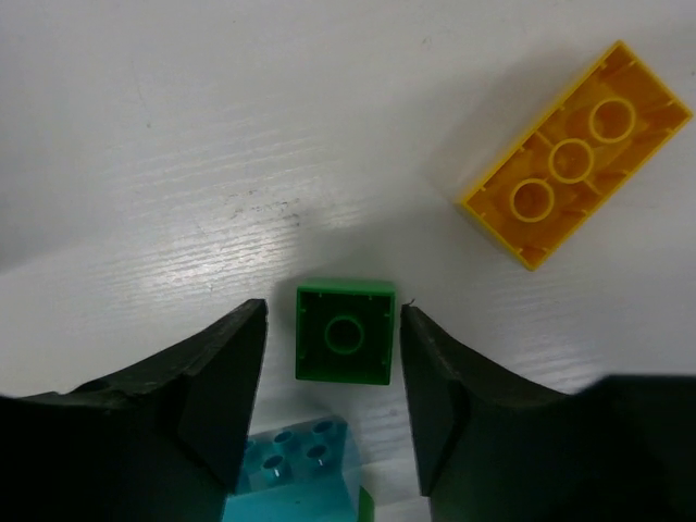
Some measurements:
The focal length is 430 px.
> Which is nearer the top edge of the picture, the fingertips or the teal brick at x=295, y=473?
the fingertips
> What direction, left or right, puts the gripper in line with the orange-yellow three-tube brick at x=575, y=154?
right
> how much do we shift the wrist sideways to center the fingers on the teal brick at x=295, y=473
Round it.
left 1 centimetre
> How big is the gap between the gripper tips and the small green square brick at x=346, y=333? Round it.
1 centimetre
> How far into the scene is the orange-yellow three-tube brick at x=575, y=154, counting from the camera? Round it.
13 centimetres
